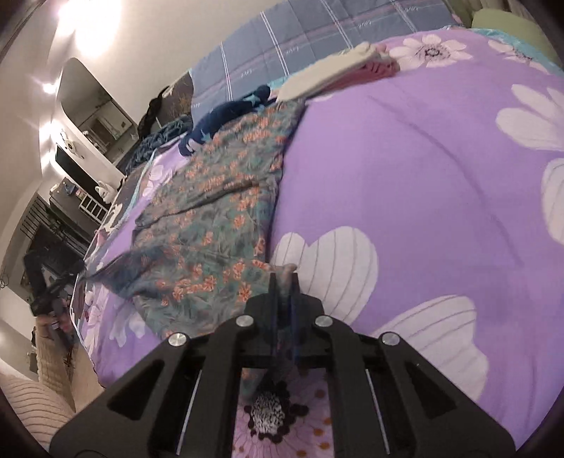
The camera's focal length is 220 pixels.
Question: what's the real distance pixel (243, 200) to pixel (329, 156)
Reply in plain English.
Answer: They're about 11.2 cm apart.

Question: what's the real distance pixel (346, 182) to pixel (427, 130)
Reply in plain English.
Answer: They're about 8.7 cm apart.

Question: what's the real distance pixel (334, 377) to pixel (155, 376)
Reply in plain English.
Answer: They're about 5.9 cm apart.

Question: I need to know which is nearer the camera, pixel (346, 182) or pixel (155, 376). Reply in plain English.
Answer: Pixel (155, 376), I think.

